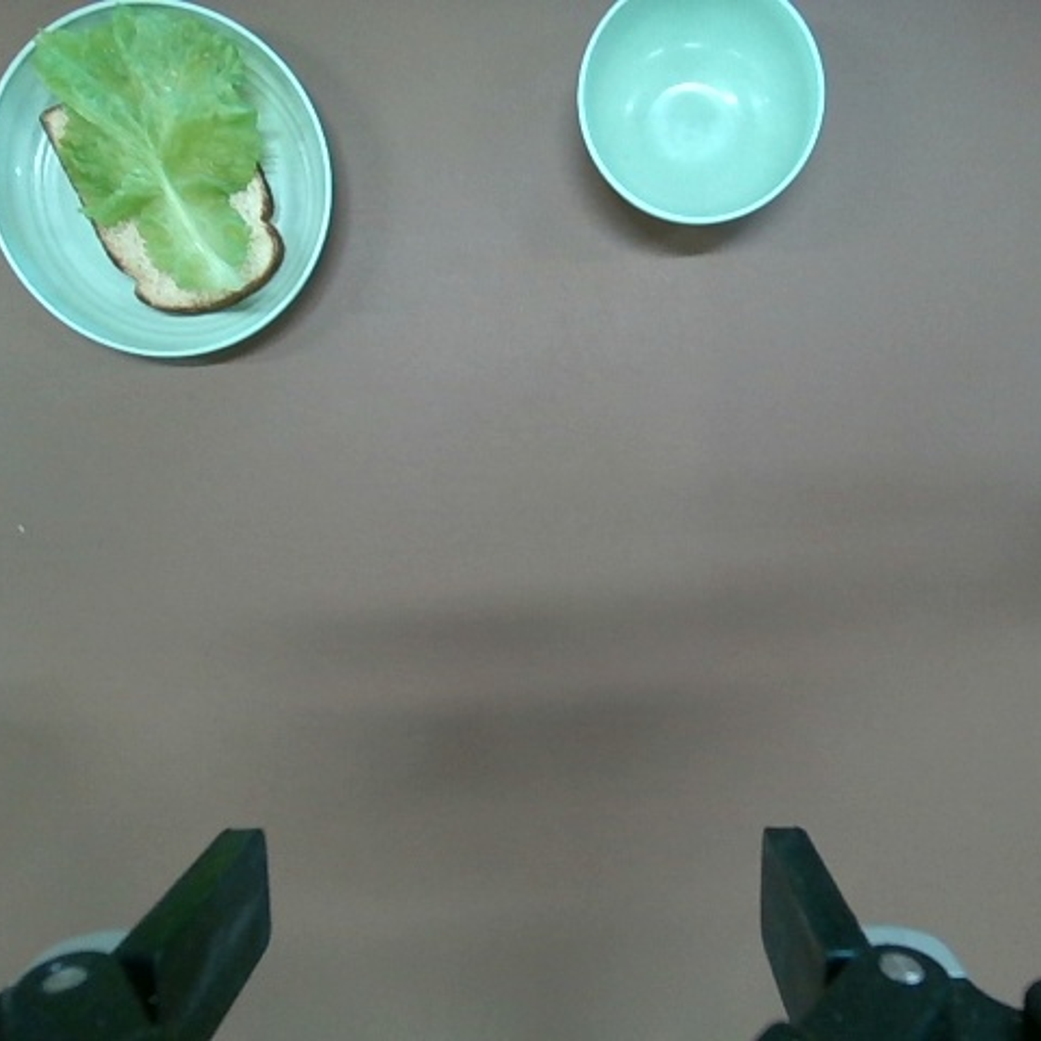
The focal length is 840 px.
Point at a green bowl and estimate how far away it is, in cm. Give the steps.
Location: (701, 92)
Endpoints: (580, 111), (823, 111)
Size in the image = 823 - 580 = 243 px
True size ~ 13.3 cm
Distance = focal length * true size / size in the image = 840 * 13.3 / 243 = 46.0 cm
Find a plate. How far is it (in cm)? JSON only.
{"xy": [50, 243], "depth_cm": 49.3}
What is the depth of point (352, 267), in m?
0.516
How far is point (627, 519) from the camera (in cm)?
53.9
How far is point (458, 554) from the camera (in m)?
0.539
